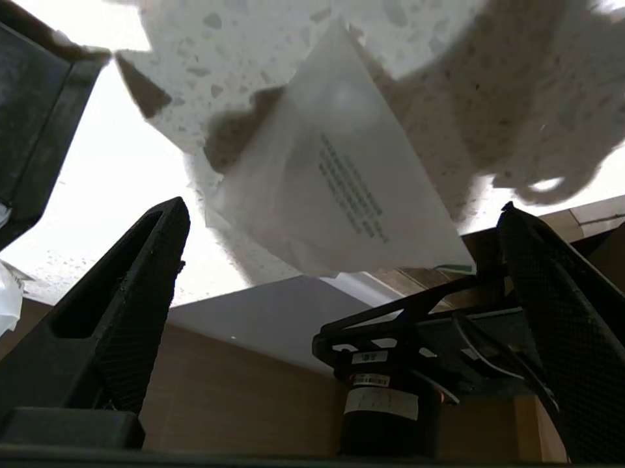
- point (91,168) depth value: 15.6 cm
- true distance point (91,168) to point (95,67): 5.7 cm
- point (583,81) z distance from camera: 10.0 cm
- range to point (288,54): 10.3 cm
